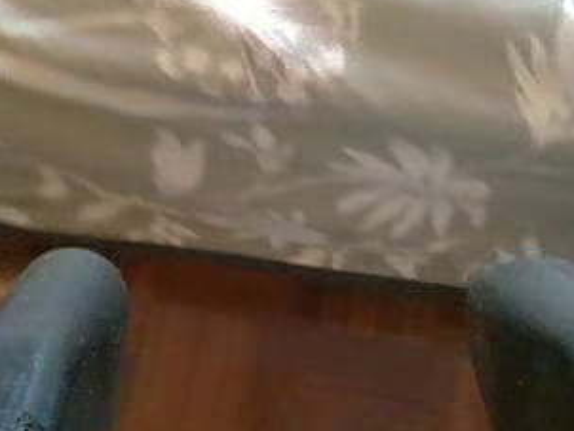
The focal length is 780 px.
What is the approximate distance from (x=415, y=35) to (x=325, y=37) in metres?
0.035

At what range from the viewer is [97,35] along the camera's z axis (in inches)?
12.32

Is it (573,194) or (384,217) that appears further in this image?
(384,217)

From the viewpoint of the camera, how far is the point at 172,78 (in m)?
0.320

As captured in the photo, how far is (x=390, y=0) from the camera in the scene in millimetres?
300

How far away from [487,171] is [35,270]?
27.9 cm

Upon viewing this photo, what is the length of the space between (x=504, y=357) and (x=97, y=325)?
0.162 ft

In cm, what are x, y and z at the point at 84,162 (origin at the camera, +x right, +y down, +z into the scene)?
(-10.1, -2.6, 37.2)

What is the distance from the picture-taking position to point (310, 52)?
309mm

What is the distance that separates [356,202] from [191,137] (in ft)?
0.309

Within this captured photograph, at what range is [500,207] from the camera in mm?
374

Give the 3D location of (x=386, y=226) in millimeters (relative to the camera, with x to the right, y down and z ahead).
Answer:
(52, 6, 412)

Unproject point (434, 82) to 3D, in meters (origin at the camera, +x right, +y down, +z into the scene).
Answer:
(0.058, -0.053, 0.311)

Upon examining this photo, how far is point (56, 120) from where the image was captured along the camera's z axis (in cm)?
34.3

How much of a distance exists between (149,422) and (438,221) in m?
0.382

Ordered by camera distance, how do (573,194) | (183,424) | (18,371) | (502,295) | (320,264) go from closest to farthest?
(18,371) < (502,295) < (573,194) < (320,264) < (183,424)

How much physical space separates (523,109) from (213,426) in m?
0.452

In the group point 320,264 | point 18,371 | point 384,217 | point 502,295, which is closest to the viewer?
point 18,371

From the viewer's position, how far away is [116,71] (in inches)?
12.61

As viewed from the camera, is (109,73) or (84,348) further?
(109,73)

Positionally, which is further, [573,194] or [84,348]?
[573,194]

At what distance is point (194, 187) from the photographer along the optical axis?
0.392 m

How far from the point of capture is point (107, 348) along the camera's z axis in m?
0.086
